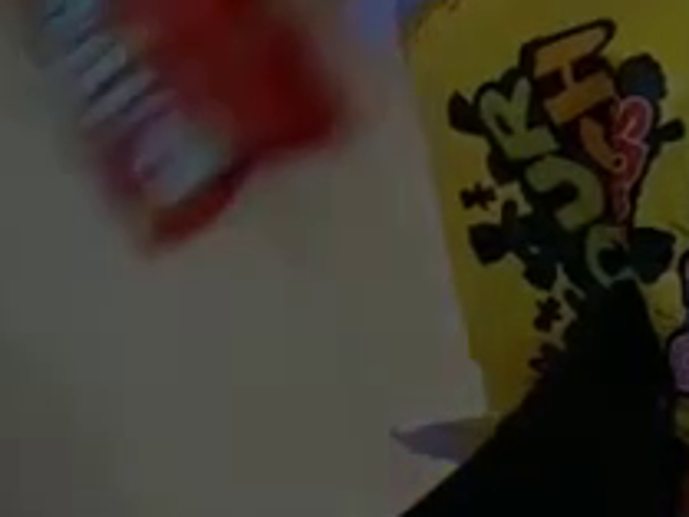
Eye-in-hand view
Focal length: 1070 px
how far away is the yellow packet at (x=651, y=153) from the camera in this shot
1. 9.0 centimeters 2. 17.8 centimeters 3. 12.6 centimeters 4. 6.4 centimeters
1
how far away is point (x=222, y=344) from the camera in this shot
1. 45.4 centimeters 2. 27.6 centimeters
2
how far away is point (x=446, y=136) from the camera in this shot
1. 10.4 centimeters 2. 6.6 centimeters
1
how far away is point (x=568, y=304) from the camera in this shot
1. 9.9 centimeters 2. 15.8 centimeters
1
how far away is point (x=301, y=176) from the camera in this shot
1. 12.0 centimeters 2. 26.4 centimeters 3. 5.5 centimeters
2
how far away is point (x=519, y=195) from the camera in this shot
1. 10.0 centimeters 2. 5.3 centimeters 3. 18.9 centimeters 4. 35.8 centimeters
1
